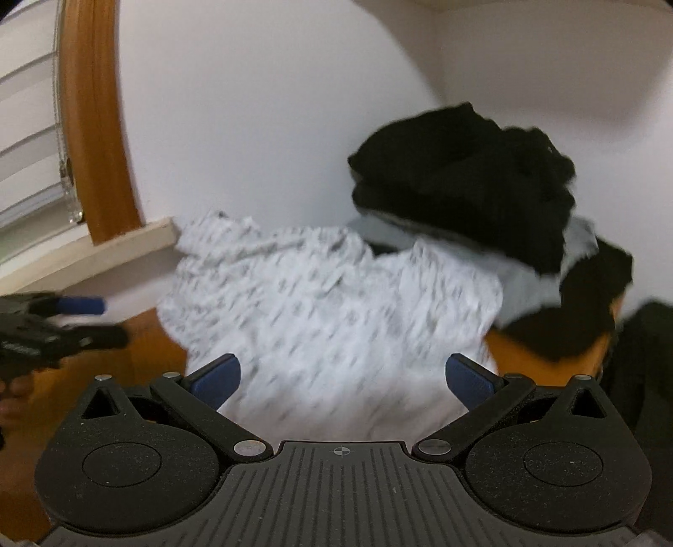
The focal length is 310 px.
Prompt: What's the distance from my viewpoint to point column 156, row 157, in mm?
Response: About 326 mm.

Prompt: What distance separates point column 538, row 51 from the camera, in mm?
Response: Depth: 364 mm.

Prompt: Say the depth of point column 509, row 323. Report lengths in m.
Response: I'd estimate 0.266 m.

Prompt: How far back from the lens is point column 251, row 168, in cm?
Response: It's 40.7 cm away.

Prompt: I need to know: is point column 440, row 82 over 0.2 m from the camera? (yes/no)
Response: yes

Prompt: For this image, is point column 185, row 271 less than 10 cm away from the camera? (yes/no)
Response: no

